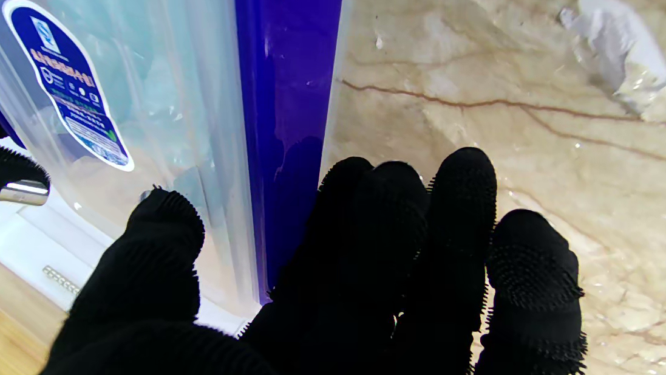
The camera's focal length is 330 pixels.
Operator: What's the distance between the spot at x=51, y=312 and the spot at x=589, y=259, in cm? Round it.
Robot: about 47 centimetres
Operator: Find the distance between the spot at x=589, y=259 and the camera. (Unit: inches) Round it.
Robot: about 5 inches
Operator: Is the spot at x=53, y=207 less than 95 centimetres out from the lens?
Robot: yes
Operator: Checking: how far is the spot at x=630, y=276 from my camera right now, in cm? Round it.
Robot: about 13 centimetres
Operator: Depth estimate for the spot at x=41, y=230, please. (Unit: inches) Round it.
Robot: about 15 inches
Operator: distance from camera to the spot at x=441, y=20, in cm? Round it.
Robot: about 11 centimetres
